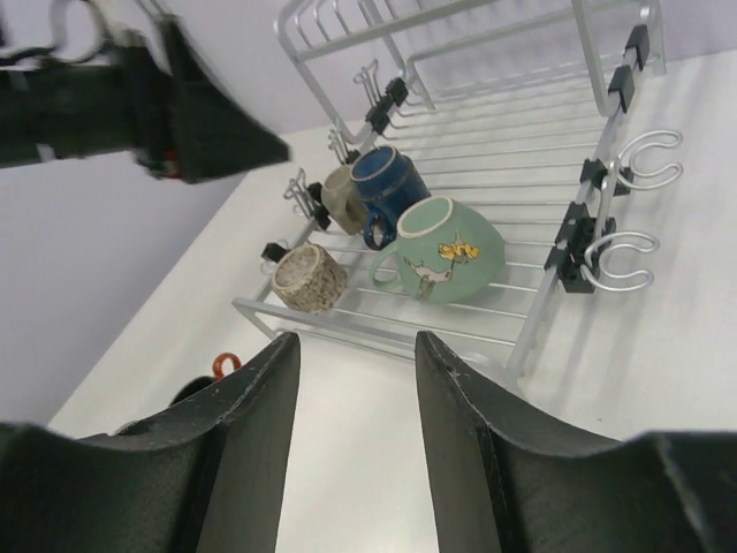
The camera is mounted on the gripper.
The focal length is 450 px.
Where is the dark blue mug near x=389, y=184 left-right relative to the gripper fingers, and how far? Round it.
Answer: 1 inch right
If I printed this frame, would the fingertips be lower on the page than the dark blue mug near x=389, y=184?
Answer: Yes
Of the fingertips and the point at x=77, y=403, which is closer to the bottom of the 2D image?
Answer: The point at x=77, y=403
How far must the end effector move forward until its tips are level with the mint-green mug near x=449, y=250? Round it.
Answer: 6 inches
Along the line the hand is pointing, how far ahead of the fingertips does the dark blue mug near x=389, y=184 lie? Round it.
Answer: 10 inches
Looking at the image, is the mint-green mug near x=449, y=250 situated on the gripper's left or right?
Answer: Right
